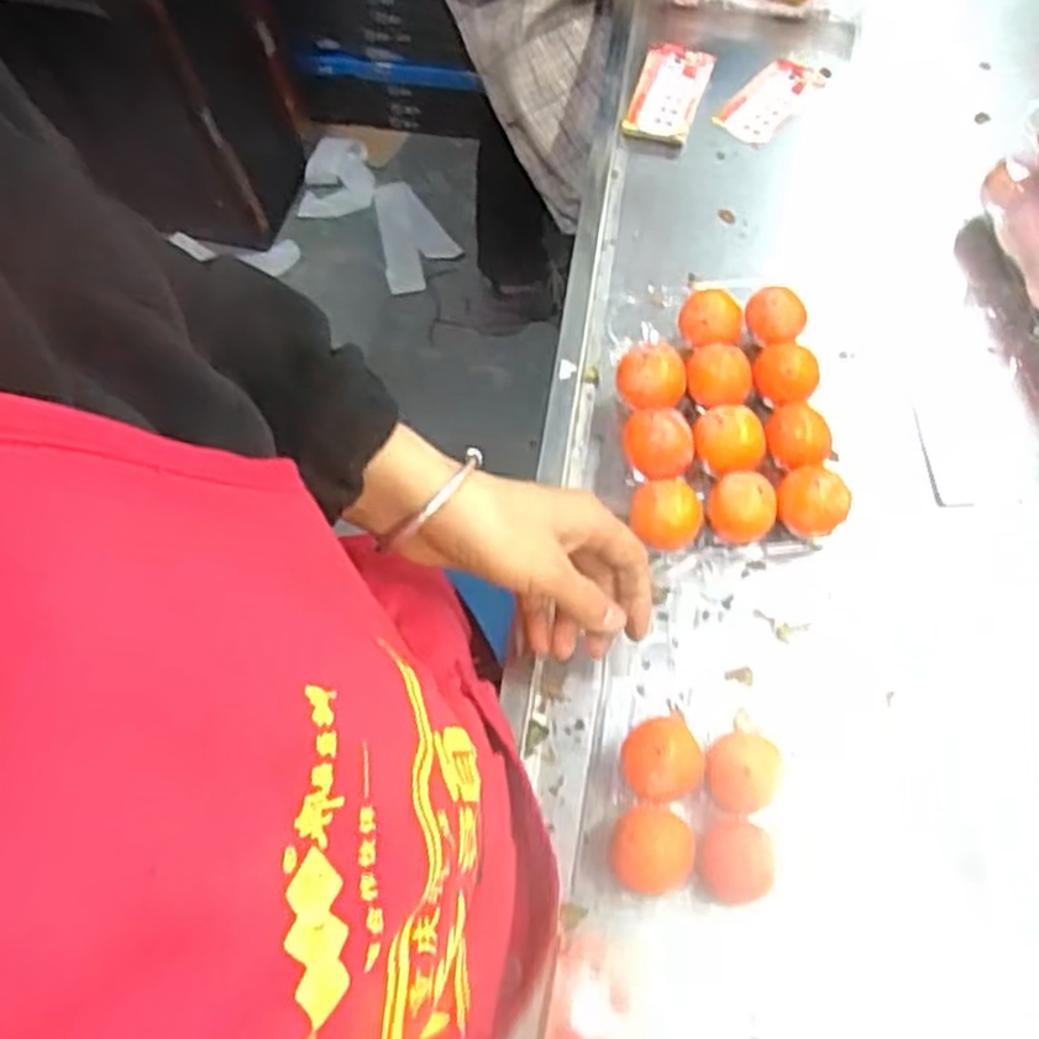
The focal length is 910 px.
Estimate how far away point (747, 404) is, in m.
0.582
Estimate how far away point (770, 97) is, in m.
0.761
